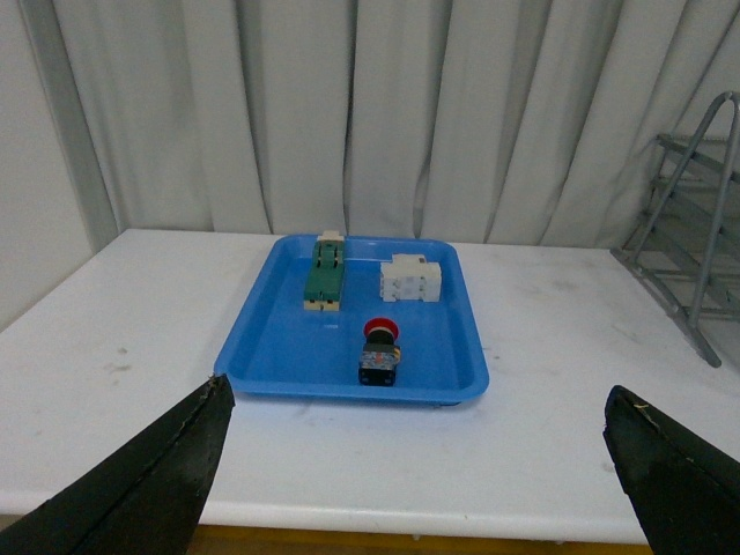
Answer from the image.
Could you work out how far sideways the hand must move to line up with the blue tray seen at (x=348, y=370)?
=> From here, 3.1 cm to the left.
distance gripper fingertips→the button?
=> That's about 36.2 cm.
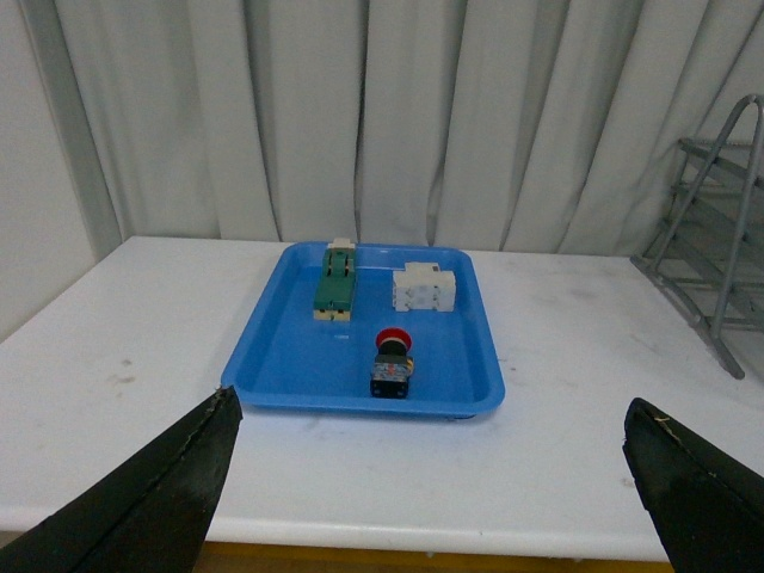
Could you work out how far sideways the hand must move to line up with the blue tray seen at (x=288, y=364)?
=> From here, 10.8 cm to the left.
